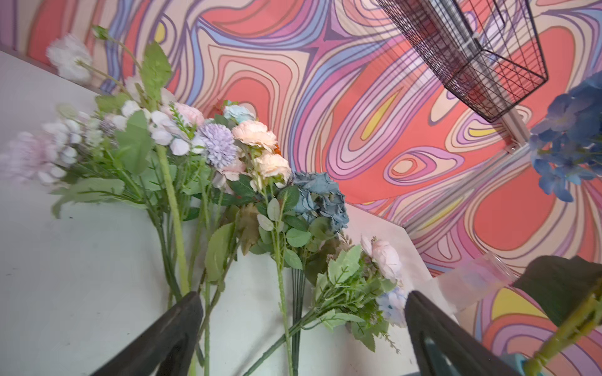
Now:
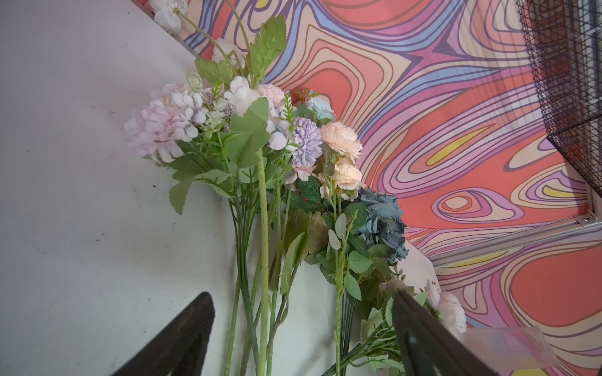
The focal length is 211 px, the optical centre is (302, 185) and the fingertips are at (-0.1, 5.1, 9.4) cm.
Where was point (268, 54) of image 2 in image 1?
[158, 76]
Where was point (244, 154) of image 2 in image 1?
[139, 163]
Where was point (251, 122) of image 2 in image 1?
[135, 134]
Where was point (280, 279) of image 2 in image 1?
[207, 269]
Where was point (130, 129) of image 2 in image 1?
[2, 161]
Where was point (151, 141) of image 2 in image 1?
[23, 166]
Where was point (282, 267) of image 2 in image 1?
[207, 257]
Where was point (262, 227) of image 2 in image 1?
[173, 223]
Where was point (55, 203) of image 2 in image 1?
out of view
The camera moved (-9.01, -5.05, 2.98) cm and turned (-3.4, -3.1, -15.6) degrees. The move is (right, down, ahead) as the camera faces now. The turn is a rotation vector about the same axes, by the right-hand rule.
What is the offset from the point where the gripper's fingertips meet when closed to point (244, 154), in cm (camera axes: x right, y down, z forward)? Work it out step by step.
Match in image 1: (139, 163)
Lens distortion: small
With the camera's turn undone = (139, 163) rotated by (3.4, 3.1, 15.6) degrees = (167, 111)
Parallax in x = 167 - 244 = -77 px
Pixels from centre = 167 - 302 = -135 px
Depth = (focal length * move right - pixels from centre * move ahead) / parallax = (211 * (-9.01) - (-135) * 2.98) / (-77) = (-1901.11 - (-402.3)) / (-77) = -1498.81 / (-77) = 19.5 cm
Right of the camera ≈ -5.4 cm
Down from the camera ≈ -2.7 cm
Offset = (right, down, depth) - fingertips = (-5.4, -2.7, 19.5) - (-0.1, 5.1, 9.4) = (-5.3, -7.8, 10.1) cm
If I closed now, would that point be between the fingertips? no
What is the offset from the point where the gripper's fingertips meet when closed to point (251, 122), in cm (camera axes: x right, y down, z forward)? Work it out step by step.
Match in image 1: (135, 134)
Lens distortion: small
With the camera's turn undone = (135, 134) rotated by (3.4, 3.1, 15.6) degrees = (170, 82)
Parallax in x = 170 - 251 = -81 px
Pixels from centre = 170 - 302 = -132 px
Depth = (focal length * move right - pixels from centre * move ahead) / parallax = (211 * (-9.01) - (-132) * 2.98) / (-81) = (-1901.11 - (-393.36)) / (-81) = -1507.75 / (-81) = 18.6 cm
Right of the camera ≈ -4.5 cm
Down from the camera ≈ -5.2 cm
Offset = (right, down, depth) - fingertips = (-4.5, -5.2, 18.6) - (-0.1, 5.1, 9.4) = (-4.4, -10.3, 9.2) cm
If I closed now, would that point be between the fingertips? no
